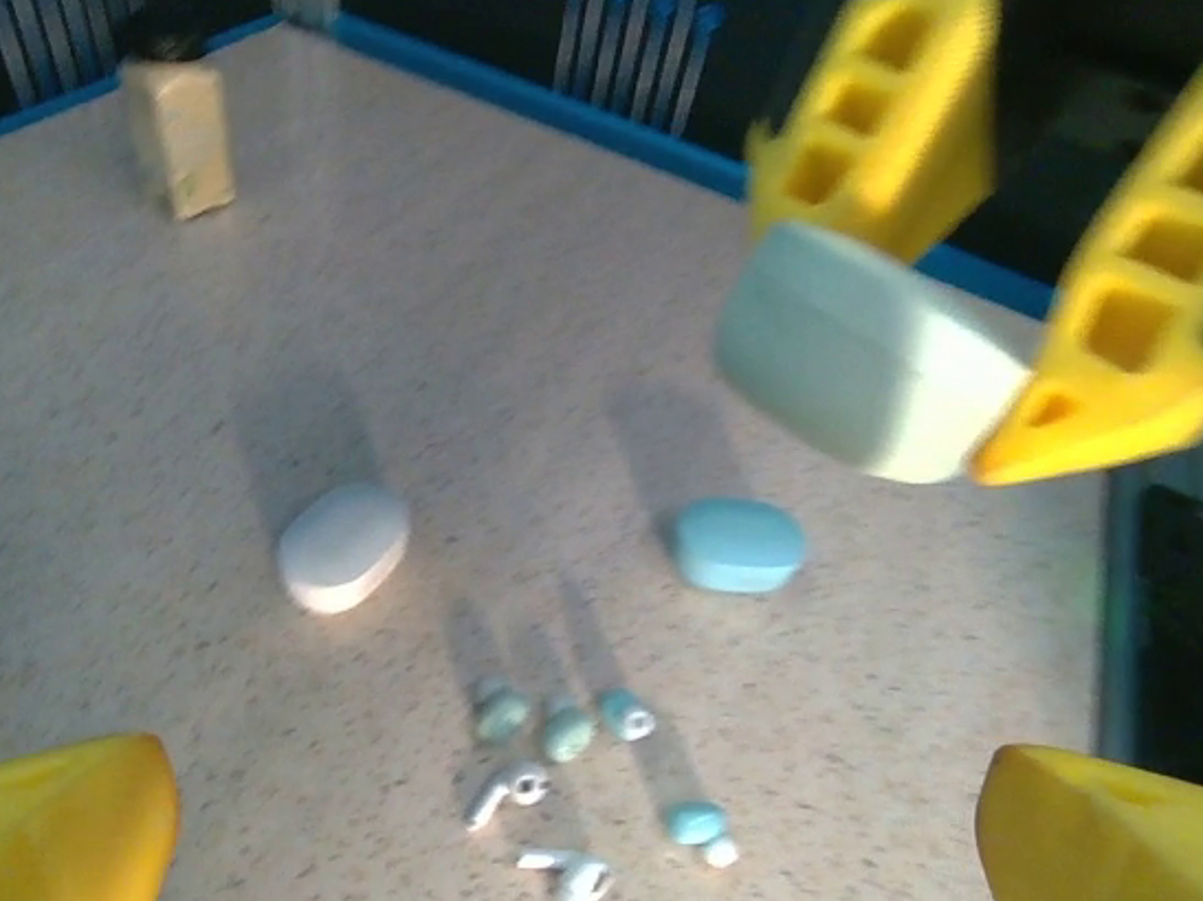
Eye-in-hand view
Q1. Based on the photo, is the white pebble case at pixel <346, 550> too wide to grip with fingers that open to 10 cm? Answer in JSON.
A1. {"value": false}

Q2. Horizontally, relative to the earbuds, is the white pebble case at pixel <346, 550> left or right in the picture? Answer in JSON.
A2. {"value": "left"}

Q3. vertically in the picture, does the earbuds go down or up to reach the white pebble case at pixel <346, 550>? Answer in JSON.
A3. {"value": "up"}

